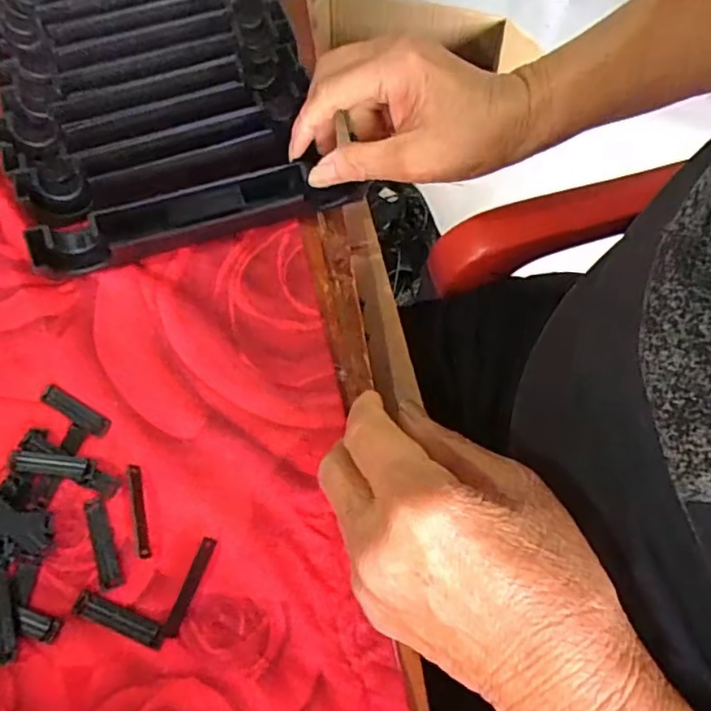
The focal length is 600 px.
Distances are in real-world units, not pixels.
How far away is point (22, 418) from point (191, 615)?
141 millimetres

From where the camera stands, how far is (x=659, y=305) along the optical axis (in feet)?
0.687

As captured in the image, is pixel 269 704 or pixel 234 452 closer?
pixel 269 704

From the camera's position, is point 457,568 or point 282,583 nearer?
point 457,568

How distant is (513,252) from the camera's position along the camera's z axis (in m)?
0.401

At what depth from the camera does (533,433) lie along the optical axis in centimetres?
28.7

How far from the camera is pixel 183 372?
0.335 metres

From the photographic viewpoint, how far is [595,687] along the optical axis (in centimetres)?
18.5

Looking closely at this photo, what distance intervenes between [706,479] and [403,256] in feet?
1.893

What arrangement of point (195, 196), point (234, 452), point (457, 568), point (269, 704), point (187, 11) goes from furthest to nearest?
point (187, 11)
point (195, 196)
point (234, 452)
point (269, 704)
point (457, 568)

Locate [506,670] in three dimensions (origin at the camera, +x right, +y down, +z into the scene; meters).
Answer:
(0.049, 0.103, 0.196)

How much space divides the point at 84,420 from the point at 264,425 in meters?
0.095

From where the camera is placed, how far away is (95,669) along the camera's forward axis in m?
0.271

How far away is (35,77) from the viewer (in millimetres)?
413

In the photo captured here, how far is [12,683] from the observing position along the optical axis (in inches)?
10.51

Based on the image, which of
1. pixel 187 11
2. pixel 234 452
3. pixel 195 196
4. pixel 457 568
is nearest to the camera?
pixel 457 568

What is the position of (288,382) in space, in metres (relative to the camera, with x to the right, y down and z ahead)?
(-0.037, 0.015, 0.333)

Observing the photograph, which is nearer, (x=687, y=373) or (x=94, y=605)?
(x=687, y=373)

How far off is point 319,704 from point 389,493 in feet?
0.409

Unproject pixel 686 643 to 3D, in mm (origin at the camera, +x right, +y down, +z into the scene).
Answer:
(117, 102, 214)

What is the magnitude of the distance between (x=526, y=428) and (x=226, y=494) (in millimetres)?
153

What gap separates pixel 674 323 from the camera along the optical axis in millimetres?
205

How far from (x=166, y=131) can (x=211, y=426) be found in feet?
0.626
